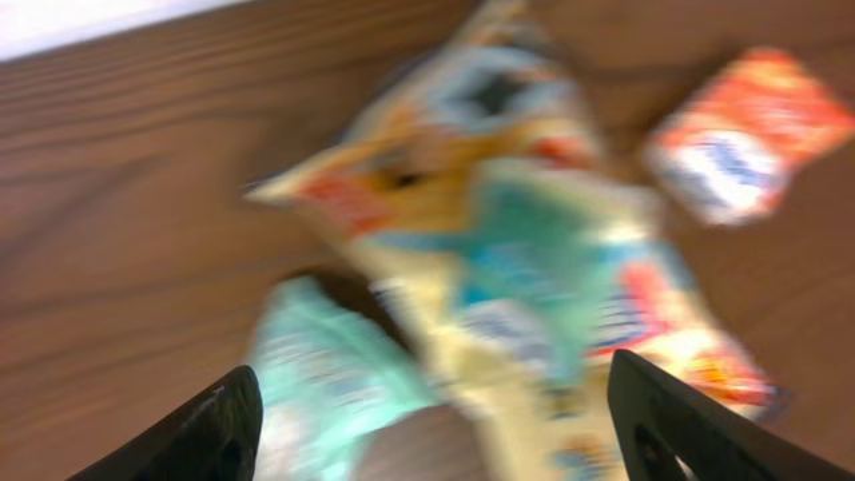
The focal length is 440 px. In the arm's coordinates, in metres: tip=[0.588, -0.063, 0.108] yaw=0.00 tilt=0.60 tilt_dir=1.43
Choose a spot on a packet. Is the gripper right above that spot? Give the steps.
Packet: pixel (342, 386)
Where the gripper would land: (403, 352)
Gap right in the image ≈ -0.026 m
Gap up in the image ≈ -0.013 m
Image right, in the arm's axes = (cos(yaw), sin(yaw)) = (cos(0.00), sin(0.00)) = (1.000, 0.000)
Image up, in the arm's axes = (-sin(yaw), cos(yaw)) = (0.000, 1.000)
Move = gap right × image right + gap up × image up = -0.026 × (1.000, 0.000) + (-0.013) × (0.000, 1.000) = (-0.026, -0.013) m
New position = tip + move = (0.588, -0.063) + (-0.026, -0.013) = (0.562, -0.076) m
Length of the move = √((-0.026)² + (-0.013)²) = 0.029 m
Lined up (within 0.02 m)? 0.029 ≥ 0.02, so no
